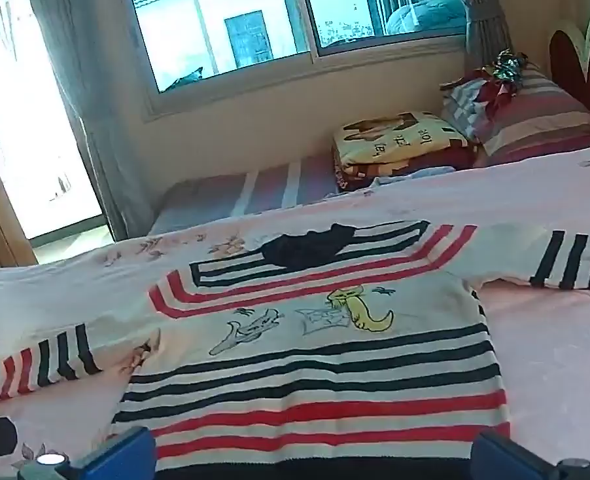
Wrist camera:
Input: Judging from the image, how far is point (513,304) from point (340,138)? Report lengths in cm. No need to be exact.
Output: The distance is about 175 cm.
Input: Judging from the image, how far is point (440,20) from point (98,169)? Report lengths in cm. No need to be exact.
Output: The distance is about 196 cm.
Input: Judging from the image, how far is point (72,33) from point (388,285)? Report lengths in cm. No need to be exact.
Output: The distance is about 211 cm.
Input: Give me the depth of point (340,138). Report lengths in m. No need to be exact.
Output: I'd say 2.21 m.
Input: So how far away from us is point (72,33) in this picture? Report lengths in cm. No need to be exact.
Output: The camera is 202 cm from point (72,33).
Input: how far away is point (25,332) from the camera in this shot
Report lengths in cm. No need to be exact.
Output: It's roughly 79 cm from the lens.
